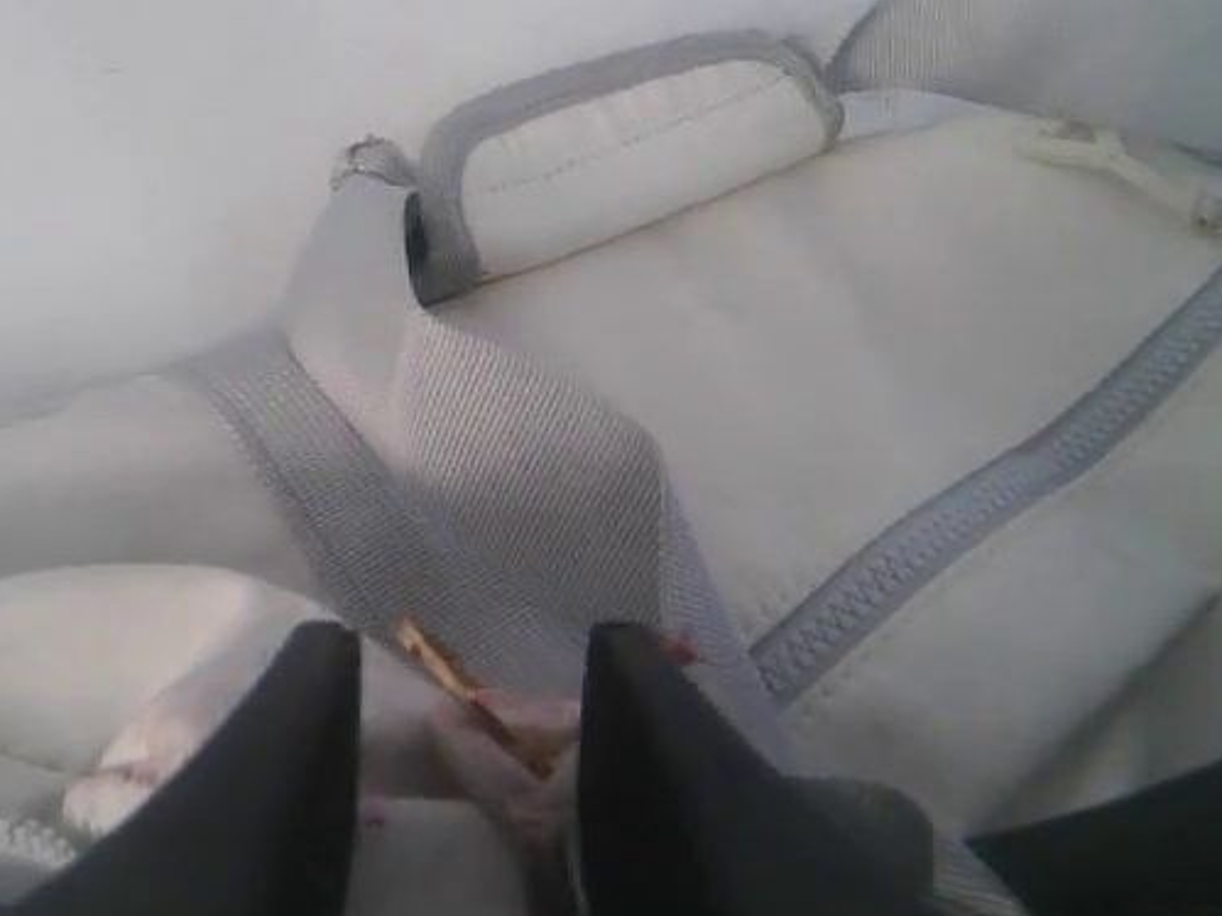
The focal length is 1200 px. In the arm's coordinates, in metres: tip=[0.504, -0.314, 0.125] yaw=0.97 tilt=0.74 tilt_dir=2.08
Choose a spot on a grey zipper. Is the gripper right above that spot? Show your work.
Grey zipper: pixel (929, 540)
Spot straight below the gripper: (449, 699)
Gap right in the image ≈ 0.107 m
Gap up in the image ≈ 0.030 m
Image right, in the arm's axes = (cos(yaw), sin(yaw)) = (cos(0.97), sin(0.97)) = (0.565, 0.825)
Image up, in the arm's axes = (-sin(yaw), cos(yaw)) = (-0.825, 0.565)
Move = gap right * image right + gap up * image up = 0.107 * (0.565, 0.825) + 0.030 * (-0.825, 0.565) = (0.036, 0.105) m
Target = tip + move = (0.504, -0.314) + (0.036, 0.105) = (0.540, -0.209) m
Length of the move = sqrt(0.036^2 + 0.105^2) = 0.111 m
Lined up (within 0.02 m)? 0.111 >= 0.02, so no
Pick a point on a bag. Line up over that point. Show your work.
Bag: pixel (929, 363)
Spot straight below the gripper: (449, 699)
Gap right in the image ≈ 0.126 m
Gap up in the image ≈ 0.068 m
Image right, in the arm's axes = (cos(yaw), sin(yaw)) = (cos(0.97), sin(0.97)) = (0.565, 0.825)
Image up, in the arm's axes = (-sin(yaw), cos(yaw)) = (-0.825, 0.565)
Move = gap right * image right + gap up * image up = 0.126 * (0.565, 0.825) + 0.068 * (-0.825, 0.565) = (0.015, 0.142) m
Target = tip + move = (0.504, -0.314) + (0.015, 0.142) = (0.519, -0.172) m
Length of the move = sqrt(0.015^2 + 0.142^2) = 0.143 m
Already lined up (within 0.02 m)? 0.143 >= 0.02, so no
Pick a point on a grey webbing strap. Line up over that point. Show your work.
Grey webbing strap: pixel (1125, 45)
Spot straight below the gripper: (449, 699)
Gap right in the image ≈ 0.174 m
Gap up in the image ≈ 0.142 m
Image right, in the arm's axes = (cos(yaw), sin(yaw)) = (cos(0.97), sin(0.97)) = (0.565, 0.825)
Image up, in the arm's axes = (-sin(yaw), cos(yaw)) = (-0.825, 0.565)
Move = gap right * image right + gap up * image up = 0.174 * (0.565, 0.825) + 0.142 * (-0.825, 0.565) = (-0.019, 0.224) m
Target = tip + move = (0.504, -0.314) + (-0.019, 0.224) = (0.485, -0.090) m
Length of the move = sqrt((-0.019)^2 + 0.224^2) = 0.225 m
Already lined up (within 0.02 m)? 0.225 >= 0.02, so no
